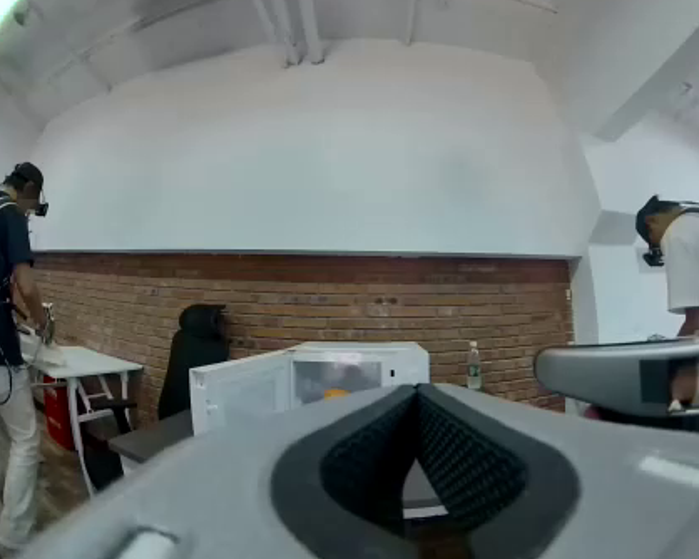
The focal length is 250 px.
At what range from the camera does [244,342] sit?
4.372ft

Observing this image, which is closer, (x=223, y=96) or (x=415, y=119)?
(x=415, y=119)

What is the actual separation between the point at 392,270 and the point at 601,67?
70.42 inches

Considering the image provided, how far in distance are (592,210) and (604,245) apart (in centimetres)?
23.8

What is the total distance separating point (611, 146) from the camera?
865mm

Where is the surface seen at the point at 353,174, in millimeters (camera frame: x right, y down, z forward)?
(6, -537, 1254)

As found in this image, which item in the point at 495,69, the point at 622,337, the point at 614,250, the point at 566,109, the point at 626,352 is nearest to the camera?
the point at 626,352

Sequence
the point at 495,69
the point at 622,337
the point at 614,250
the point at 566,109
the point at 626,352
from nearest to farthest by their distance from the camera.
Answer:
the point at 626,352
the point at 622,337
the point at 614,250
the point at 566,109
the point at 495,69

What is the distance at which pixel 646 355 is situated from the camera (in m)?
0.063

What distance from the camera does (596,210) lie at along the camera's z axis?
0.869 metres

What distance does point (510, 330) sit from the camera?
1.138m

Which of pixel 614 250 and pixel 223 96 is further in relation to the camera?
pixel 223 96

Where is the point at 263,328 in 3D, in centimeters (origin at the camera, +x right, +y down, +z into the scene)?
(-45.0, 25.4, 133.0)

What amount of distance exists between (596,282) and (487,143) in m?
1.016

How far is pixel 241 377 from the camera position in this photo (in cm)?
55.9

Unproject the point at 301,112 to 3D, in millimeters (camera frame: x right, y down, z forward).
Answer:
(-326, -974, 1364)

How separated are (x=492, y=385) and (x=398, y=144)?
54.90 inches

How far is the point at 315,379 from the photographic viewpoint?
103.6 cm

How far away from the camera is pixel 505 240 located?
1089 mm

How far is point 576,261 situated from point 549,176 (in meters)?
0.546

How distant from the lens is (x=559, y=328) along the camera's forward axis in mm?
1091

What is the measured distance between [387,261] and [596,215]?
3.796ft
